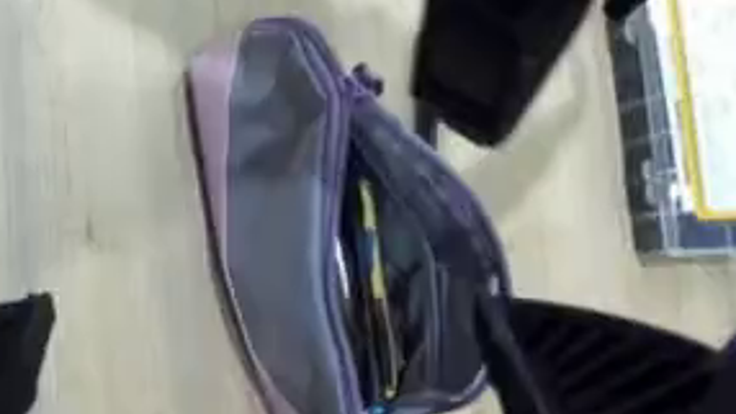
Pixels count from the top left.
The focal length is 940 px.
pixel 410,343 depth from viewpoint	489 mm
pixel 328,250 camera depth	420 mm
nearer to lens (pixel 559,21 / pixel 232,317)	pixel 559,21
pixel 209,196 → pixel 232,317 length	64 mm
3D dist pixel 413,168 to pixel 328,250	57 mm
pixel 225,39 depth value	504 mm
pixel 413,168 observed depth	440 mm
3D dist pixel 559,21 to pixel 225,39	242 mm
